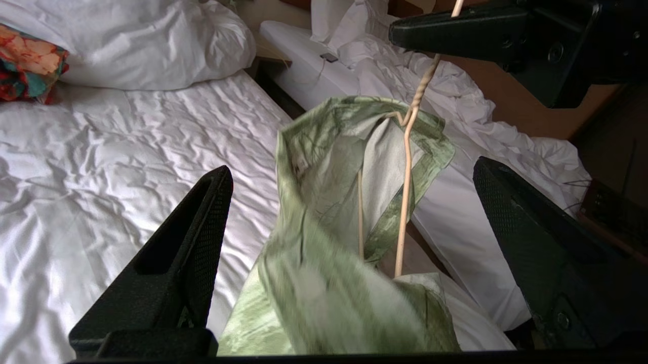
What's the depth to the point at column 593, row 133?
218.6 cm.

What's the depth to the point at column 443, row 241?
127.1 cm.

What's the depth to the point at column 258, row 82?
200.4 cm.

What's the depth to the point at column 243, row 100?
102.3 cm.

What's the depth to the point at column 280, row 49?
185.0 cm.

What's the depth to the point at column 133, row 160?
64.4 cm.

